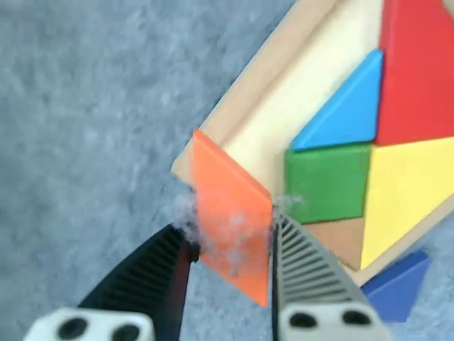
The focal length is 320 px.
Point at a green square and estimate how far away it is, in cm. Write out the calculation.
Position in the image: (326, 181)
Edges: (285, 187), (367, 180)
Span in the image = sqrt((367 - 285)^2 + (187 - 180)^2) = 82 px
True span ≈ 3.5 cm
Distance = focal length * true span / span in the image = 320 * 3.5 / 82 = 13.7 cm
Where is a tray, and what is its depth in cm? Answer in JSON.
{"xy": [248, 88], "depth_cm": 12.2}
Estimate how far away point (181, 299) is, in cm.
10.6
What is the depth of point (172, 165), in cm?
14.3
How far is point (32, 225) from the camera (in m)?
0.153
